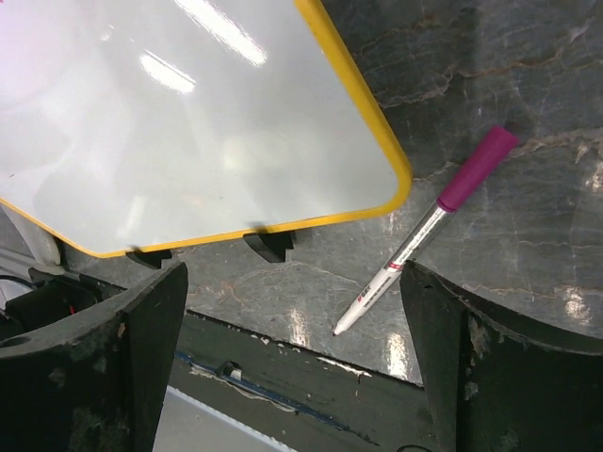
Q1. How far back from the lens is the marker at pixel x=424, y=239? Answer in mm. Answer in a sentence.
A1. Measured from the camera, the marker at pixel x=424, y=239 is 200 mm away.

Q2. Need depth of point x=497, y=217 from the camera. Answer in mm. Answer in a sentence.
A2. The distance from the camera to point x=497, y=217 is 179 mm.

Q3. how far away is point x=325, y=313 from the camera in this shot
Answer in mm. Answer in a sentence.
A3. The scene depth at point x=325, y=313 is 265 mm.

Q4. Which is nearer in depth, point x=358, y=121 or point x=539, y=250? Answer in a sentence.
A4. Of point x=358, y=121 and point x=539, y=250, the lower depth value goes to point x=358, y=121.

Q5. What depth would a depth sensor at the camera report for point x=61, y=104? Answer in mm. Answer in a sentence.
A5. In this image, the depth of point x=61, y=104 is roughly 189 mm.

